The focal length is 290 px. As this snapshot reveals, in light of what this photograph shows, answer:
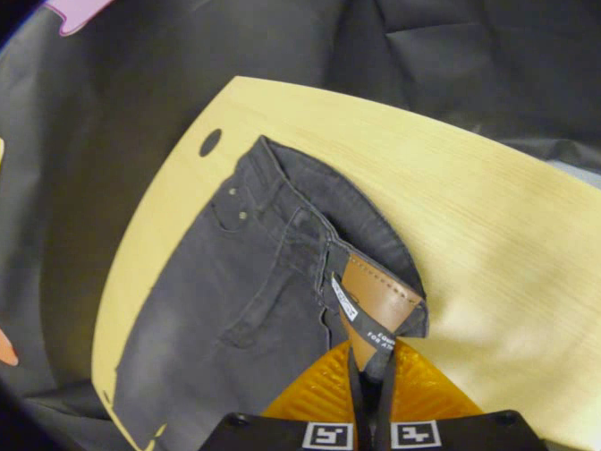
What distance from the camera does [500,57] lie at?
462 millimetres

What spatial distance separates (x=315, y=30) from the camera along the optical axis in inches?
20.19

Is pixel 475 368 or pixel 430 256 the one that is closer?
pixel 475 368

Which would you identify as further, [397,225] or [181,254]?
[181,254]

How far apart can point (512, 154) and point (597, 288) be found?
0.121 meters

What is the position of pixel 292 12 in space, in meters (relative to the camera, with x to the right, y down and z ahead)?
(-0.056, -0.521, 0.465)

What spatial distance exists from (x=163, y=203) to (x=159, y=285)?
0.164 metres

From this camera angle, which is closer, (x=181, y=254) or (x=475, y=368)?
(x=475, y=368)

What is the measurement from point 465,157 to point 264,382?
0.838 feet

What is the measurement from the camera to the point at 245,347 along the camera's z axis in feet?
0.755

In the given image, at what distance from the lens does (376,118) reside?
0.801 feet

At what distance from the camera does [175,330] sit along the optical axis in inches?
11.98

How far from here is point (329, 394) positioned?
3.65 inches

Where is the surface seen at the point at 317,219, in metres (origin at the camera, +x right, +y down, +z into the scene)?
(0.013, -0.005, 0.227)

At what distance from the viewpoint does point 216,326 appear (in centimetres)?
26.2

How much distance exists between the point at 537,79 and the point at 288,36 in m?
0.623

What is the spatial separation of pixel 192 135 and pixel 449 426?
56.6 centimetres

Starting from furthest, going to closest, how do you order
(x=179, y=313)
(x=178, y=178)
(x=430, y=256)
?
(x=178, y=178), (x=179, y=313), (x=430, y=256)

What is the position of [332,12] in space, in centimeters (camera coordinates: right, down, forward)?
(3.2, -55.9, 49.5)

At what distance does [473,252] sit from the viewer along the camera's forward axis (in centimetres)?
15.2

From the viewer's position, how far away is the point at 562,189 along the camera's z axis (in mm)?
125

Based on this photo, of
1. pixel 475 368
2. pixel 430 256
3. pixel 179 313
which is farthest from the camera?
pixel 179 313

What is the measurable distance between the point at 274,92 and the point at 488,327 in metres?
0.414
